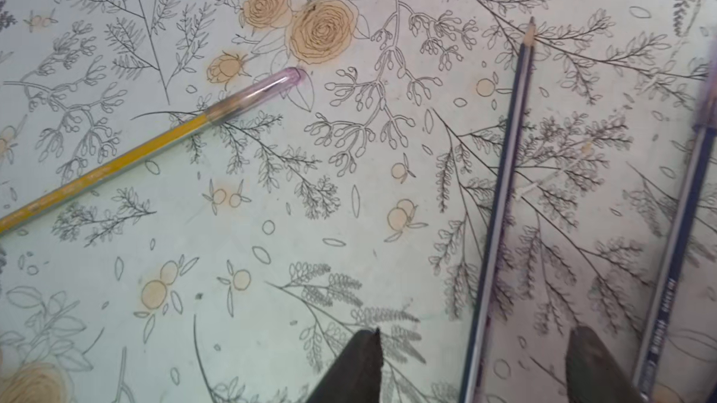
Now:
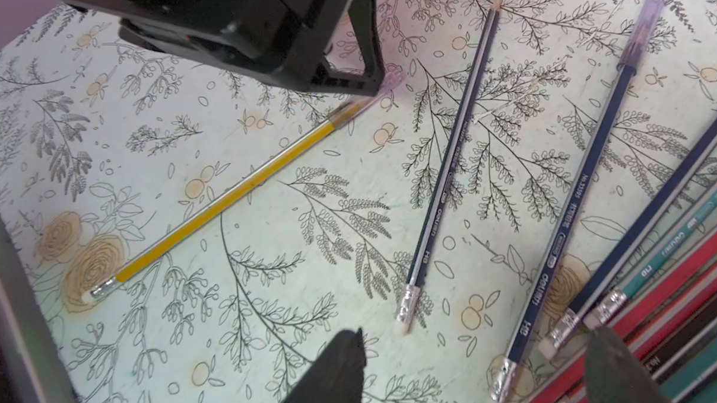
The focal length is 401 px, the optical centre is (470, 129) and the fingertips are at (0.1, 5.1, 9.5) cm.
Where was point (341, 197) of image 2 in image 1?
[353, 306]
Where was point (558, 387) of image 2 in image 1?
out of view
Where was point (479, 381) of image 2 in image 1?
out of view
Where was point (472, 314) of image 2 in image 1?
out of view
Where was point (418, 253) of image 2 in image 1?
[467, 386]
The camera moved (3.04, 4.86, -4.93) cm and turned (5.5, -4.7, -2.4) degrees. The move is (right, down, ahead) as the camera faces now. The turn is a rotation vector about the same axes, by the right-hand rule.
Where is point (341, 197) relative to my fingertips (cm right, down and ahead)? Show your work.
In image 1: (353, 306)
Lens distortion: small
Without the rotation = (353, 306) rotated by (-5.5, 4.7, 2.4) degrees = (375, 345)
Shift in y = 345 - 197 = 148 px
Pixels from centre = 345 - 129 = 216 px
Depth = (focal length · move down - pixels from centre · move ahead) / shift = (401 · 4.86 - 216 · (-4.93)) / 148 = (1948.86 - (-1064.88)) / 148 = 3013.74 / 148 = 20.4 cm
Right of the camera ≈ -6.6 cm
Down from the camera ≈ 3.2 cm
Offset = (right, down, depth) - fingertips = (-6.6, 3.2, 20.4) - (0.1, 5.1, 9.5) = (-6.7, -1.9, 10.9) cm
Between the fingers? no
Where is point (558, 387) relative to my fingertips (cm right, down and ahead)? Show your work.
In image 1: out of view, so can't triangulate
Estimated depth ≈ 15.1 cm
Right of the camera ≈ 3.3 cm
Down from the camera ≈ 9.1 cm
Offset = (right, down, depth) - fingertips = (3.3, 9.1, 15.1) - (0.1, 5.1, 9.5) = (3.2, 4.0, 5.6) cm
Between the fingers? no
